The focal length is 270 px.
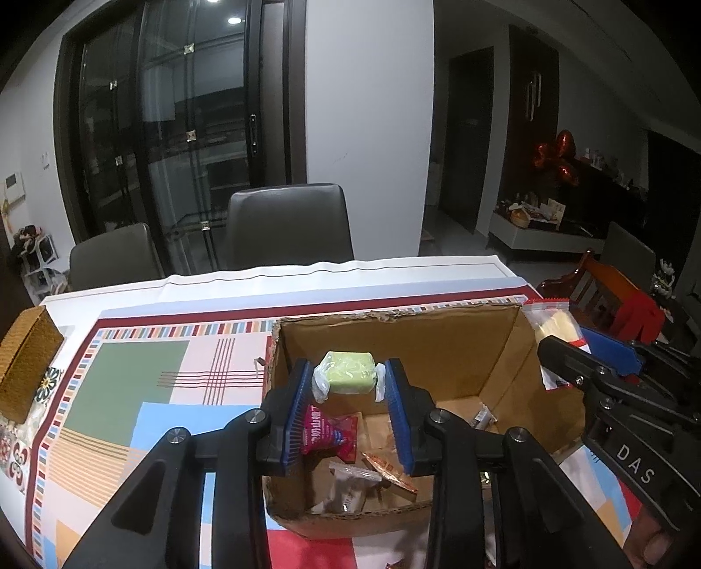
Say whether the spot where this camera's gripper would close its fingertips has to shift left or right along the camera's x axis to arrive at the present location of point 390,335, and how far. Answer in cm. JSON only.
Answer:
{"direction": "right", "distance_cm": 3.5}

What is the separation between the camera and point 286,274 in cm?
53.2

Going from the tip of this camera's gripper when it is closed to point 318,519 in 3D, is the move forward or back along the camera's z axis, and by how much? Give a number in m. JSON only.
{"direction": "back", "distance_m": 0.045}

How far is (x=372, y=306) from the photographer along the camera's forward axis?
452 mm

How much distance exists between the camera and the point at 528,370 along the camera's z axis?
0.210 meters

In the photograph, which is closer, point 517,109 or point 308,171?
point 308,171

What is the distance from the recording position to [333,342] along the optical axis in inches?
8.40

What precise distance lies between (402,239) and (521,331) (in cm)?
120.8

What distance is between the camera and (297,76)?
844 mm

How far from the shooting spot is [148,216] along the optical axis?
1.157m

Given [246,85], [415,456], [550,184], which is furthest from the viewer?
[550,184]

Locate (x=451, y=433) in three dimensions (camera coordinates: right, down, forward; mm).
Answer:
(30, 40, 67)

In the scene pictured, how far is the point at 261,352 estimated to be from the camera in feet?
1.197

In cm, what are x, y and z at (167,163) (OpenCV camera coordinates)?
(-93.0, -69.6, 103.8)

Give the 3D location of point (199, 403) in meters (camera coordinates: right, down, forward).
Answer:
(-0.188, 0.134, 0.286)

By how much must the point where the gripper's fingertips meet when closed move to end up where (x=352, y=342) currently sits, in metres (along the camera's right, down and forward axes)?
(0.005, 0.001, 0.086)

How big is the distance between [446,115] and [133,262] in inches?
137.64

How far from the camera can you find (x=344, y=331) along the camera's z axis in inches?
8.23

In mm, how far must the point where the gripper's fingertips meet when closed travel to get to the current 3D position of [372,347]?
93

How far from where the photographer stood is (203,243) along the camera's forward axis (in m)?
1.358

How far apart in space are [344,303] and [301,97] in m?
0.994

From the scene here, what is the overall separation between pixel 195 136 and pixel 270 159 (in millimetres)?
421

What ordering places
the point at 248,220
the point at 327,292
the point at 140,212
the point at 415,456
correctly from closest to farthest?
the point at 415,456, the point at 327,292, the point at 248,220, the point at 140,212

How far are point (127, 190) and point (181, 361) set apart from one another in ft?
4.775

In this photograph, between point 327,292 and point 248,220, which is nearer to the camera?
point 327,292

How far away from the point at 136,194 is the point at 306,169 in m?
1.023

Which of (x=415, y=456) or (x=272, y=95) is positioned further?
(x=272, y=95)
